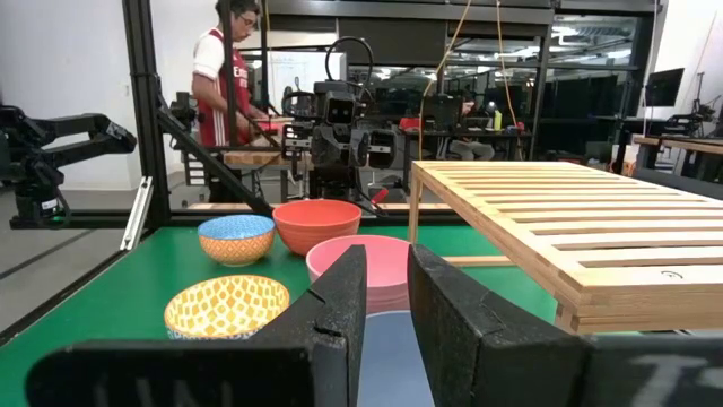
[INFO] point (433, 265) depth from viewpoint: 0.09 meters
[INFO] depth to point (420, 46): 4.16 meters
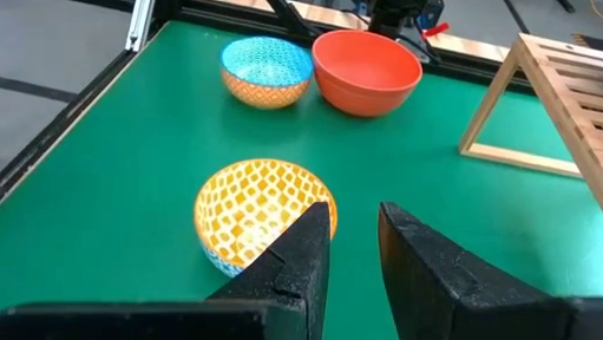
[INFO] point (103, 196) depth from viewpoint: 0.38 meters
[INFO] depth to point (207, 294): 0.33 meters
